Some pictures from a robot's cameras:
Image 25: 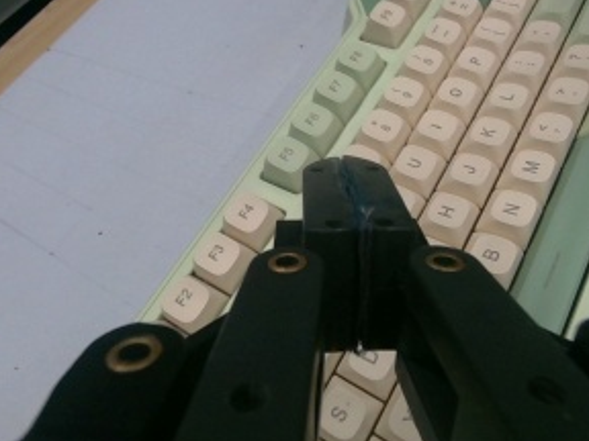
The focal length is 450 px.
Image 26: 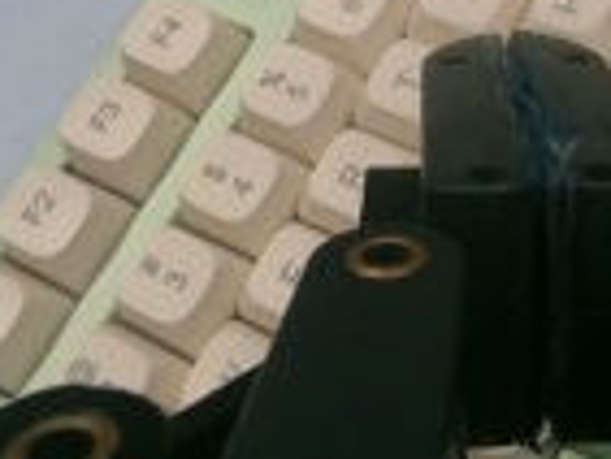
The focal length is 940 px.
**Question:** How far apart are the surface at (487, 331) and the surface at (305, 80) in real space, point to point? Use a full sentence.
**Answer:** The real-world distance between the surface at (487, 331) and the surface at (305, 80) is approximately 3.4 inches.

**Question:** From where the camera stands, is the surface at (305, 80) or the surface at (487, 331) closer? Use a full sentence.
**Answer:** Of the surface at (305, 80) and the surface at (487, 331), the one in front from the camera's view is the surface at (487, 331).

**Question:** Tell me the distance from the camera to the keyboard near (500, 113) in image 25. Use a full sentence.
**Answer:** In camera coordinates, the keyboard near (500, 113) in image 25 has a depth of 6.6 inches.

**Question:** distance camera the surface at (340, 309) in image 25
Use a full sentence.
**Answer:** Measured from the camera, the surface at (340, 309) in image 25 is 3.5 inches away.

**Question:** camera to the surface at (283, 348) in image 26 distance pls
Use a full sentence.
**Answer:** The surface at (283, 348) in image 26 sits 2.8 inches from the camera.

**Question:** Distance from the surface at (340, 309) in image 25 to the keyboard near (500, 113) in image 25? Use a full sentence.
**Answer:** The direct distance between the keyboard near (500, 113) in image 25 and the surface at (340, 309) in image 25 works out to 4.8 inches.

